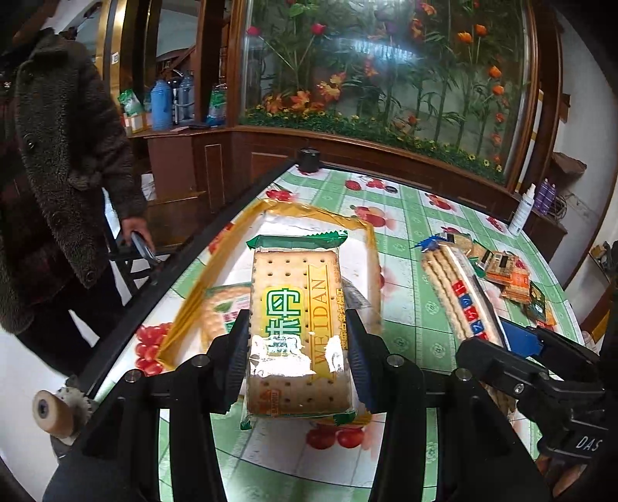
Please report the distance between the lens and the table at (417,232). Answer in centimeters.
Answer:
43.1 cm
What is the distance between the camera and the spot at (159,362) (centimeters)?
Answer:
15.8 cm
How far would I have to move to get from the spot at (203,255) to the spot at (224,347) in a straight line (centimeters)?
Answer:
24.8 cm
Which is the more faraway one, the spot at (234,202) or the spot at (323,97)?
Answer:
the spot at (323,97)
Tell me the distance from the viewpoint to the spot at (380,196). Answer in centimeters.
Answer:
54.8 cm
